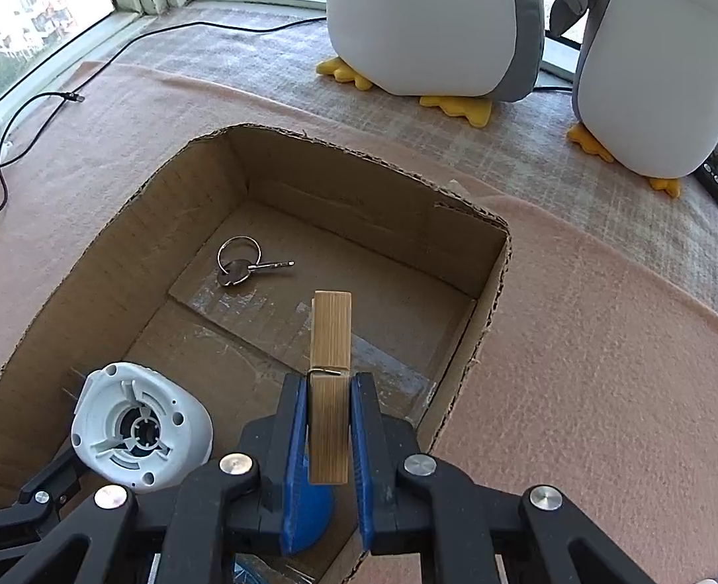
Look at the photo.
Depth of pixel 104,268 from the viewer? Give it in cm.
17.6 centimetres
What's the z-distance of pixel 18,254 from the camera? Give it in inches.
9.8 inches
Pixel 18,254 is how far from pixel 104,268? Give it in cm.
16.7 centimetres
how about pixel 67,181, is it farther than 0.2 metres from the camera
yes
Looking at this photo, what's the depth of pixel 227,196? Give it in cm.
23.3 centimetres
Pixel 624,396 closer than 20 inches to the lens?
yes
